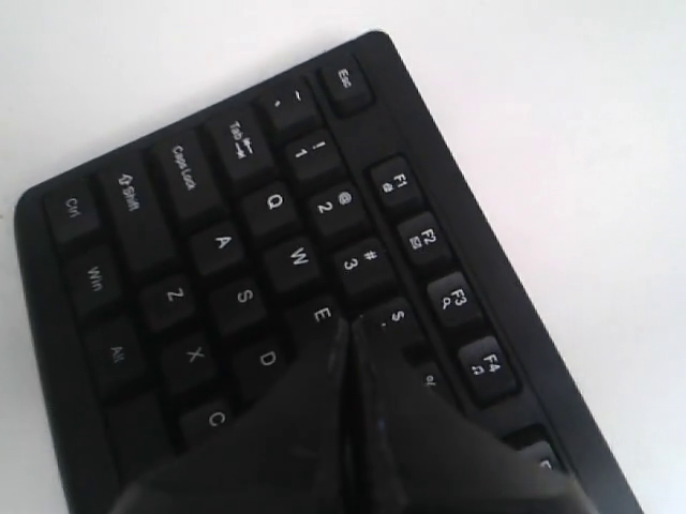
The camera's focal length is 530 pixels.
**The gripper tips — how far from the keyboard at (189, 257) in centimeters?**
7.1 cm.

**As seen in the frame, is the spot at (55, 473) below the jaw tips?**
Yes.

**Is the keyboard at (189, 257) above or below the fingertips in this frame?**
Above.

